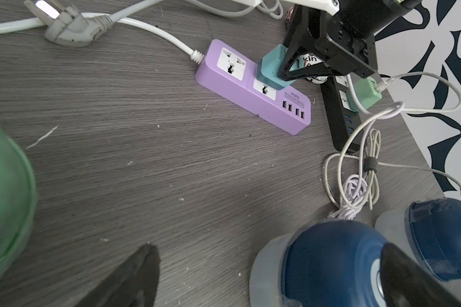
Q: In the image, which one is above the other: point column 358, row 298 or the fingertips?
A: The fingertips.
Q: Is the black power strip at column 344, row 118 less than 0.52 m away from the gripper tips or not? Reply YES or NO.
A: YES.
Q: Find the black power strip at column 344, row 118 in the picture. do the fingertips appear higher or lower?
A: Lower.
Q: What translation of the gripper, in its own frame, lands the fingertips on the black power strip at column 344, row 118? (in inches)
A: 5.1 in right, 3.2 in down, 11.3 in forward.
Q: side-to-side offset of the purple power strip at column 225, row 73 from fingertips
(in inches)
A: 1.7 in left.
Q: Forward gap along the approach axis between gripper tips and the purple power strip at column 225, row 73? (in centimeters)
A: 20.8 cm.
